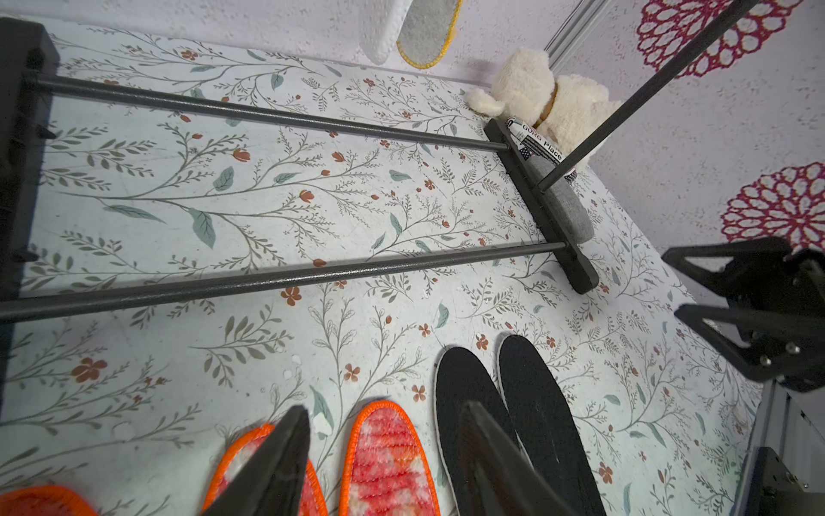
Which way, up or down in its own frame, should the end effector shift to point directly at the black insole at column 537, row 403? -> Move the gripper down.
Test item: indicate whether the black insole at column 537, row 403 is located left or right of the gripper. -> Confirmed: right.
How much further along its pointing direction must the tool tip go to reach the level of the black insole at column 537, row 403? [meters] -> Something like 0.126 m.
